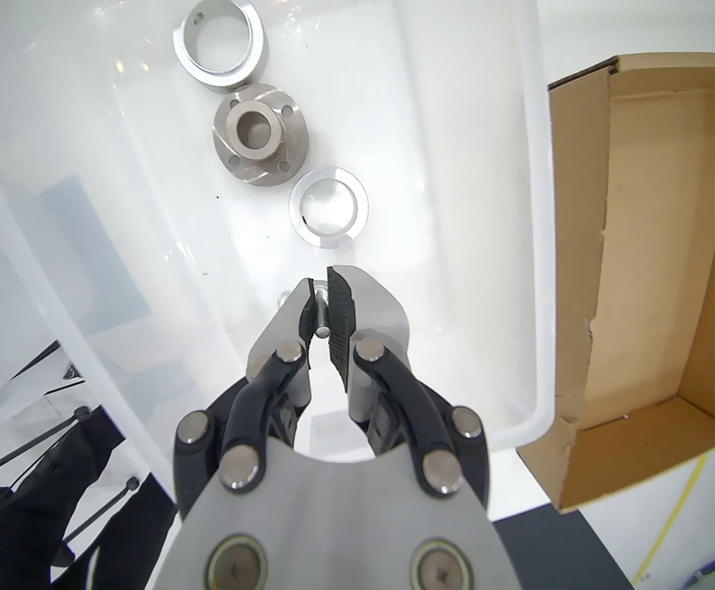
Input: Before I pick it up, is the metal washer at (331, 172) wider than 100 millimetres? Write 1 for yes and 0 for no.
Output: 0
Input: Work out how far the metal washer at (331, 172) is from the camera's viewpoint. In millimetres, please. Tell me briefly.
Output: The estimated depth of the metal washer at (331, 172) from the camera is 167 millimetres.
